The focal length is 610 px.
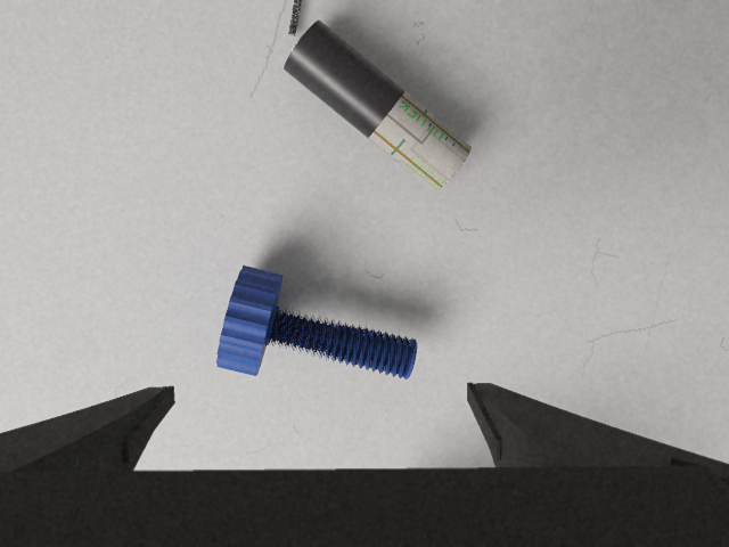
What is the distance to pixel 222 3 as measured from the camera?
0.718 feet

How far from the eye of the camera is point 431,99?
0.228 metres

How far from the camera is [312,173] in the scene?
0.760 feet

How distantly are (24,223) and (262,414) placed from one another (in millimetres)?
119

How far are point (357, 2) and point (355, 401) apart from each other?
15.4cm

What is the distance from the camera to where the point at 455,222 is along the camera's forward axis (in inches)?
9.35

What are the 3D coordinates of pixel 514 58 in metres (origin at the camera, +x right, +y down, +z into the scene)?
(0.056, -0.080, 0.227)

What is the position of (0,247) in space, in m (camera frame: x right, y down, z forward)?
(-0.142, -0.010, 0.232)

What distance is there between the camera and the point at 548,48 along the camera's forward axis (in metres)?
0.227

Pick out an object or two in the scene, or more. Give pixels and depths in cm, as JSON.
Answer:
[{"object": "bolt", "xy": [302, 333], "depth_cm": 21.7}, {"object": "battery", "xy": [376, 106], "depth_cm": 20.8}]

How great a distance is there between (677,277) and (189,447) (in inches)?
8.25

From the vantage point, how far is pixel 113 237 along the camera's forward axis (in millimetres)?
233

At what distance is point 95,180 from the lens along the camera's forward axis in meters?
0.229

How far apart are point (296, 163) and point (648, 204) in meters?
0.138

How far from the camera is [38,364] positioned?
0.791 feet
